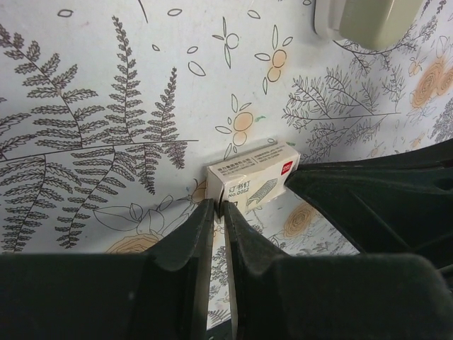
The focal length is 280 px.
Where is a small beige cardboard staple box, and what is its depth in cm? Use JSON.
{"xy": [249, 180], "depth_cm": 14.8}
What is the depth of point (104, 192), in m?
0.124
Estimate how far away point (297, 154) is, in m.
0.168
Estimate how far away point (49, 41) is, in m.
0.087
